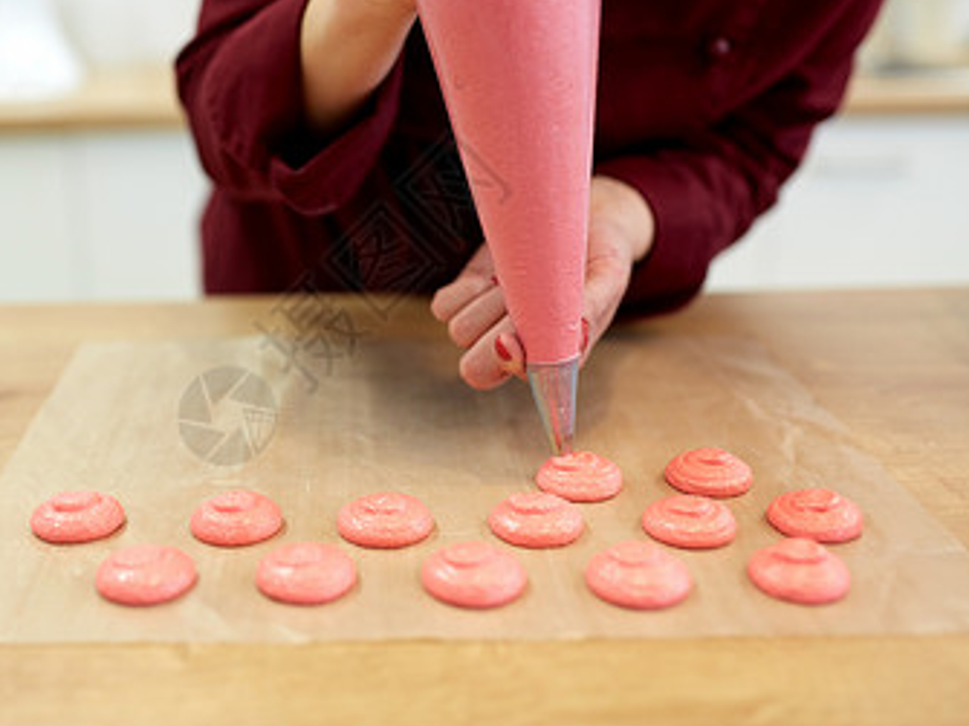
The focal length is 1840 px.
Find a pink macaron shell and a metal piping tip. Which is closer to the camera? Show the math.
Pink macaron shell: at (637, 577), depth ~ 68.6 cm
Metal piping tip: at (556, 400), depth ~ 77.3 cm
Depths: 68.6 < 77.3
Answer: pink macaron shell
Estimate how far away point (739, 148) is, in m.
0.987
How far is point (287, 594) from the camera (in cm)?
68.6
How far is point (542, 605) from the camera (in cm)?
68.3
